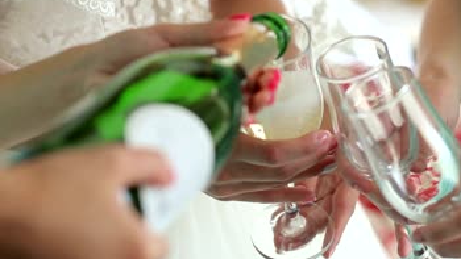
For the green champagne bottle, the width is four inches.
